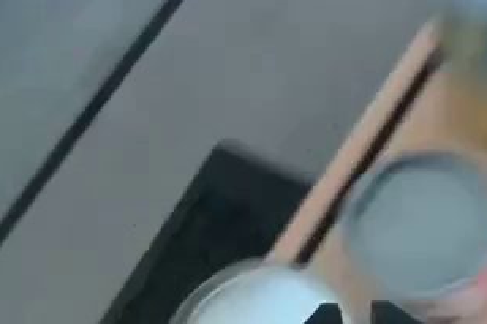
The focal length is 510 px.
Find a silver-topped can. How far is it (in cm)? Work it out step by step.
Location: (421, 217)
Edge pixels: (378, 285), (485, 179)
Span in the image = √((485 - 378)² + (285 - 179)²) = 151 px
Physical span ≈ 5.8 cm
Depth = focal length × physical span / span in the image = 510 × 5.8 / 151 = 19.6 cm
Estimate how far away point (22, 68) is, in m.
1.889
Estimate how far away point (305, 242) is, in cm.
29.0
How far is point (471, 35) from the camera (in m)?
0.193
